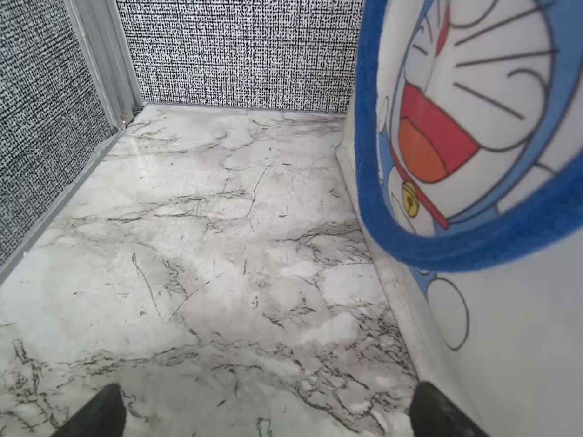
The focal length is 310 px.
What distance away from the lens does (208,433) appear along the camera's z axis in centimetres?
15.7

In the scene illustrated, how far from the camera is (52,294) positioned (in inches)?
7.97

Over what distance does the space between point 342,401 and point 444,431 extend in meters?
0.10

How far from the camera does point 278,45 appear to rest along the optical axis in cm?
40.4

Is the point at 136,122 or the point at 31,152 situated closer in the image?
the point at 31,152

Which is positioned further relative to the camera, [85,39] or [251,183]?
[85,39]

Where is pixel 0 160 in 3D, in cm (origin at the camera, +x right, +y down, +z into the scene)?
(-27.8, -5.2, 27.1)

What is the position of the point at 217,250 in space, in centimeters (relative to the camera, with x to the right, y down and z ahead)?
(-5.8, 2.4, 23.8)

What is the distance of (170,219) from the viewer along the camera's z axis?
10.14 inches

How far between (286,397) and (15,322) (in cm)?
18.0

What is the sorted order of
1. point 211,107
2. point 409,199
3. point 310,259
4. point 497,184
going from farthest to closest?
point 211,107, point 310,259, point 409,199, point 497,184

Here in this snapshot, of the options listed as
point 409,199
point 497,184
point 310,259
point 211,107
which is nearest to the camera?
point 497,184

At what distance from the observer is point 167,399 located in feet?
0.54

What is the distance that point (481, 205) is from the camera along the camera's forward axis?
120mm

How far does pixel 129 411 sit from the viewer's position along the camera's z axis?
0.521 feet

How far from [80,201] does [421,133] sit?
11.01 inches

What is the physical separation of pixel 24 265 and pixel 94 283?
62mm

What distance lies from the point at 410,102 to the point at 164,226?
198 millimetres

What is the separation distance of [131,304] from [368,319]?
15.8cm

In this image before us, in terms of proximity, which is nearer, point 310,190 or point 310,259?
point 310,259

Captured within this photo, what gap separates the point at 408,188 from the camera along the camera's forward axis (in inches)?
6.36

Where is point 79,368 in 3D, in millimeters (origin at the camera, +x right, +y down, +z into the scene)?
(-125, 83, 170)

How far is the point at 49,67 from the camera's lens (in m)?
0.32
